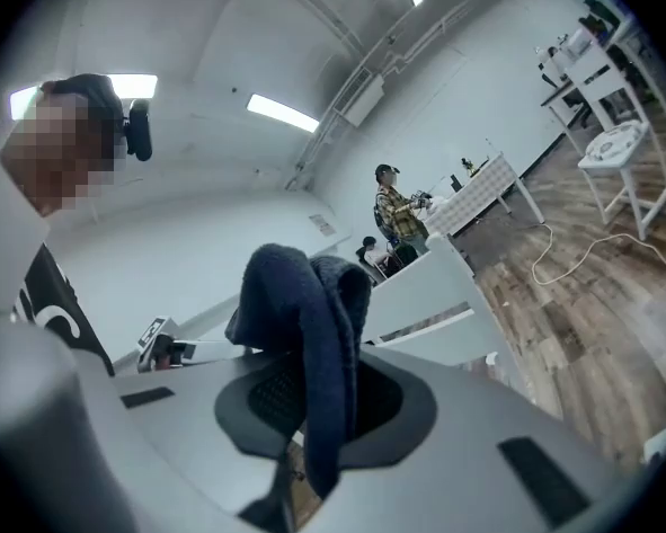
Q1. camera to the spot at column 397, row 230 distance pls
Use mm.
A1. 1767 millimetres

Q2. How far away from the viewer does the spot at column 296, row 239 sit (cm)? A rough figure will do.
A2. 271 centimetres

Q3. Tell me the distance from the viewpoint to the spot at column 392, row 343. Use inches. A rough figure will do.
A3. 13 inches

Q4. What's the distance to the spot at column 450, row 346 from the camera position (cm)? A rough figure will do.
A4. 25 centimetres

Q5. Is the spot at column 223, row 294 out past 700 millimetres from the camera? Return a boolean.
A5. True

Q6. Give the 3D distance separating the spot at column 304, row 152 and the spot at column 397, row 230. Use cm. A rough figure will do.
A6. 230 centimetres

